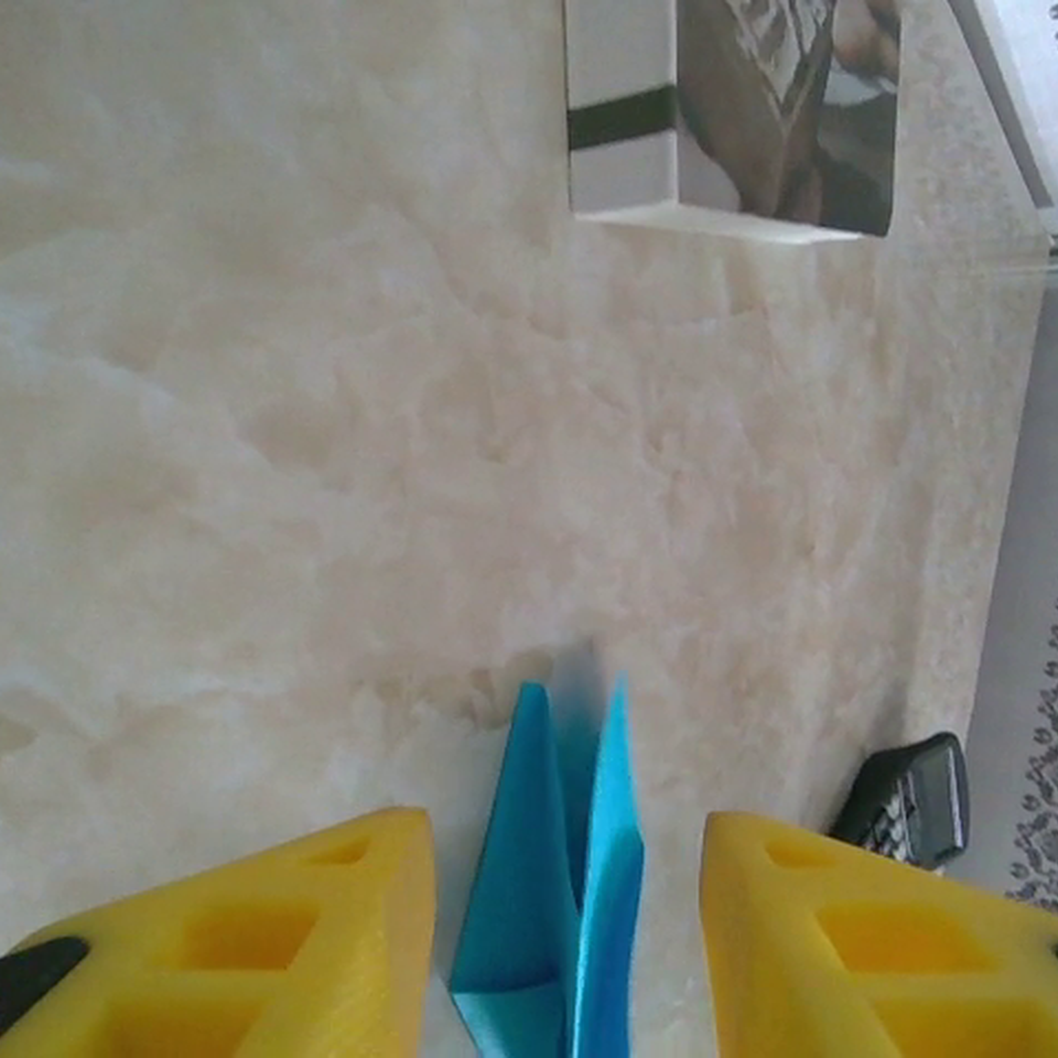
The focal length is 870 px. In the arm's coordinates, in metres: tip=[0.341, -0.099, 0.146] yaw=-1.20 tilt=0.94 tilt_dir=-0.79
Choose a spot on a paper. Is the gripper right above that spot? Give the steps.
Paper: at (538, 981)
Spot straight below the gripper: (60, 651)
Offset right in the image ~ 0.139 m
Offset up in the image ~ -0.142 m
Image right, in the arm's axes = (cos(yaw), sin(yaw)) = (cos(-1.20), sin(-1.20)) = (0.362, -0.932)
Image up, in the arm's axes = (-sin(yaw), cos(yaw)) = (0.932, 0.362)
Move = offset right * image right + offset up * image up = 0.139 * (0.362, -0.932) + (-0.142) * (0.932, 0.362) = (-0.082, -0.181) m
New position = tip + move = (0.341, -0.099) + (-0.082, -0.181) = (0.259, -0.280) m
Length of the move = sqrt((-0.082)**2 + (-0.181)**2) = 0.199 m
Lined up (within 0.02 m)? 0.199 >= 0.02, so no
